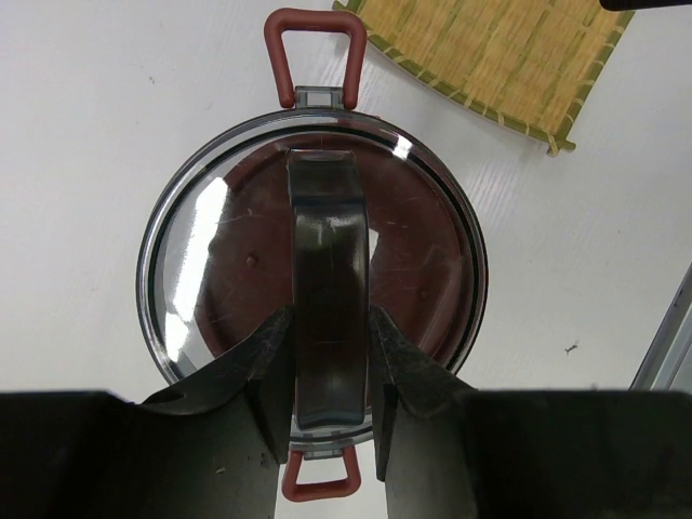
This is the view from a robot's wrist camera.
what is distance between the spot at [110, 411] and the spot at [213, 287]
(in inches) 5.5 inches
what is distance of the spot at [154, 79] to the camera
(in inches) 13.4 inches
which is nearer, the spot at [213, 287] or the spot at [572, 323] the spot at [213, 287]
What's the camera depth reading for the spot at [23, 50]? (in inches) 13.1 inches
